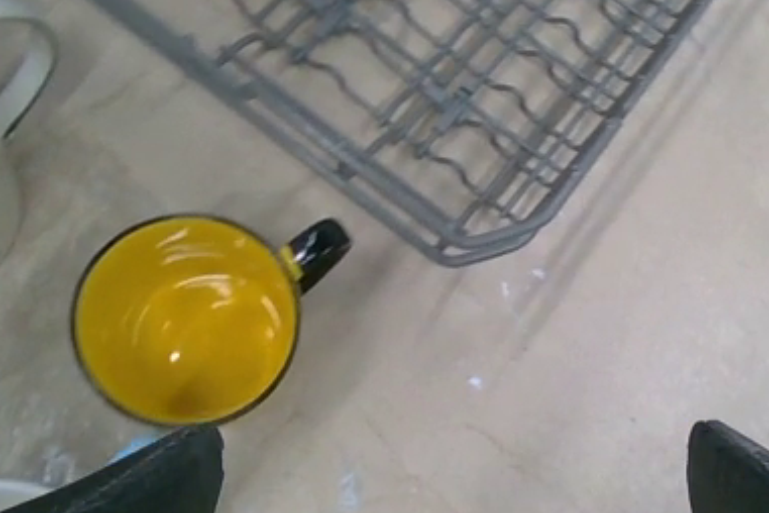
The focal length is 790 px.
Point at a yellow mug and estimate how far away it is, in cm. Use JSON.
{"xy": [188, 305], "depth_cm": 39.1}
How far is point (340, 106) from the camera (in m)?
0.431
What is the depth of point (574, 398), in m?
0.435
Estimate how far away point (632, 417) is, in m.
0.441
